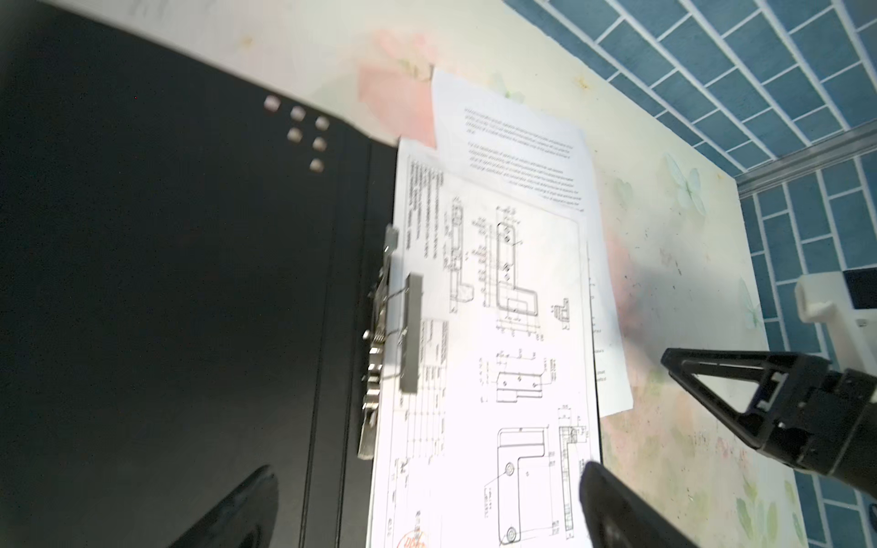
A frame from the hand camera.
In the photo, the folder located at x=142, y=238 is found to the left of the gripper.
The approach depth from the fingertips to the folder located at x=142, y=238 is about 3 in.
